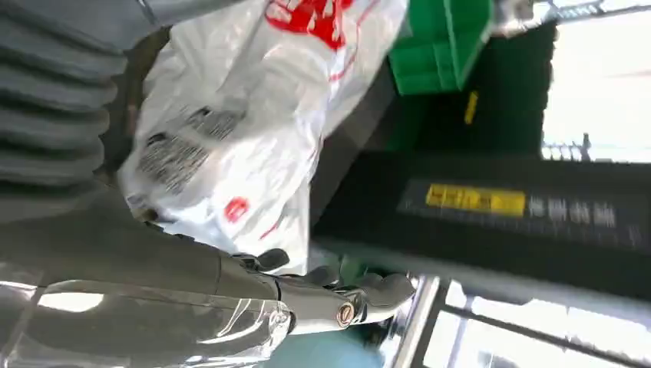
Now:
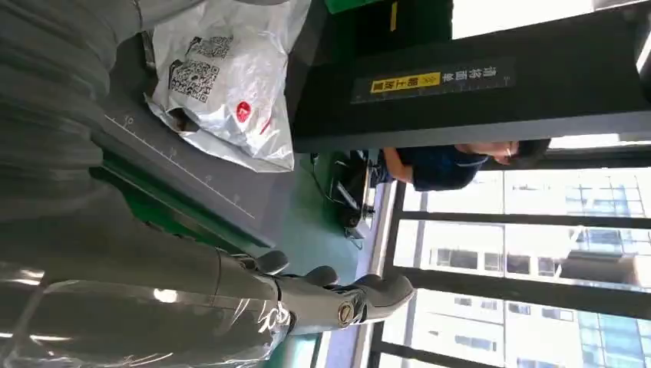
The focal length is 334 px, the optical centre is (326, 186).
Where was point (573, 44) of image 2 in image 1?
out of view
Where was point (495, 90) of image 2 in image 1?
[616, 246]
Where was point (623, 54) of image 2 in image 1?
out of view
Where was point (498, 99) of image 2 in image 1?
[621, 262]
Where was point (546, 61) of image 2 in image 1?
out of view
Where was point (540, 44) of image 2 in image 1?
out of view
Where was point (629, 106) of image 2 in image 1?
out of view
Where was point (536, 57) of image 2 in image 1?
out of view
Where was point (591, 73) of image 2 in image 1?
out of view
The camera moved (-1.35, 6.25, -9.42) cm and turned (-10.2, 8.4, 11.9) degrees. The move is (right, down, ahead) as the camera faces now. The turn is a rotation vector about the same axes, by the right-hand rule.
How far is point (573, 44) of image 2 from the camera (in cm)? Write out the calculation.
Same point in image 1: out of view, so can't triangulate
Depth ≈ 33.6 cm
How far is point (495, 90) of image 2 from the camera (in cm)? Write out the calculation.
Same point in image 1: (616, 246)
Lens distortion: small
Without the rotation = (616, 246) rotated by (10.2, -8.4, -11.9) degrees = (539, 133)
Shift in x = 539 − 495 = 44 px
Pixels from centre = 539 − 326 = 213 px
Depth = (focal length × move right − pixels from centre × move ahead) ÷ shift = (334 × (-1.35) − 213 × (-9.42)) ÷ 44 = (-450.9 − (-2006.46)) ÷ 44 = 1555.56 ÷ 44 = 35.4 cm
